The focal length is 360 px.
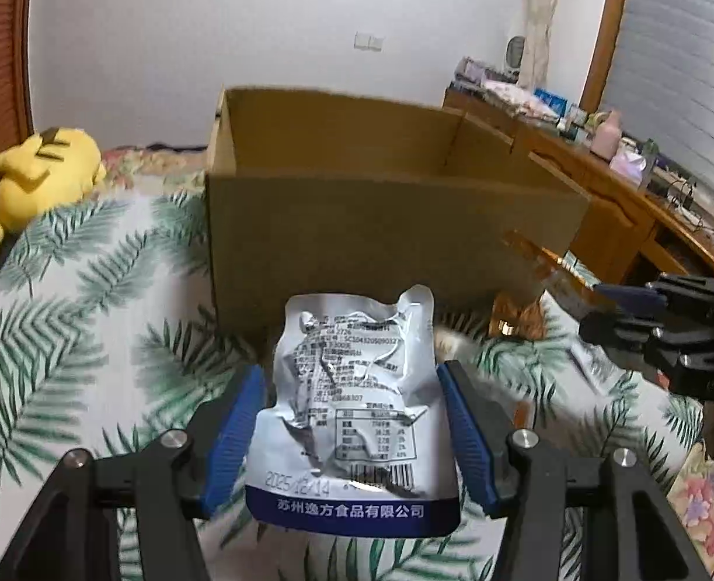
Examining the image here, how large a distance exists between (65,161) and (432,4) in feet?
6.690

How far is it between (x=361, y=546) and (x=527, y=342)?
0.221 meters

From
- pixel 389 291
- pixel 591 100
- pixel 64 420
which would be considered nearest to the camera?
pixel 64 420

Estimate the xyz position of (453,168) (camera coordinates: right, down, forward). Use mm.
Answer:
(129, -161, 446)

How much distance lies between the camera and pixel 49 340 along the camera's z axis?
0.623ft

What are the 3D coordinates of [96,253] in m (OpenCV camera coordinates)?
(-0.242, -0.031, 0.268)

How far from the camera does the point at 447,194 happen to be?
205 millimetres

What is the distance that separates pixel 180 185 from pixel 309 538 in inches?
40.30

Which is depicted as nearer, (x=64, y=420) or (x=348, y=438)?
(x=348, y=438)

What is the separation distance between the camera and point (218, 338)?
23.5cm

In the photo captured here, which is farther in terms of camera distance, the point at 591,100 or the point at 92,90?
the point at 591,100

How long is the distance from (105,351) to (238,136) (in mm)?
265

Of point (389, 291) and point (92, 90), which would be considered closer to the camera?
point (389, 291)

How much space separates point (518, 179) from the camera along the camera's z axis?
13.58 inches

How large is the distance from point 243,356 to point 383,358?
142mm

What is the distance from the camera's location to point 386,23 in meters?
1.615

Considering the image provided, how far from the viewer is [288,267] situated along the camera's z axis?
209 mm

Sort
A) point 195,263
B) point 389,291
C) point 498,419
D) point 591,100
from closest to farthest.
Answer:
point 498,419, point 389,291, point 195,263, point 591,100

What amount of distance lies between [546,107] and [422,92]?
798mm

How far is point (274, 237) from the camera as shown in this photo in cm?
19.1

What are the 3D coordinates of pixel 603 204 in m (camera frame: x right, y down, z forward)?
(1.002, -0.337, 1.177)

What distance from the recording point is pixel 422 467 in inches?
3.71

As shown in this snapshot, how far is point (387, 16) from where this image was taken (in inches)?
62.44
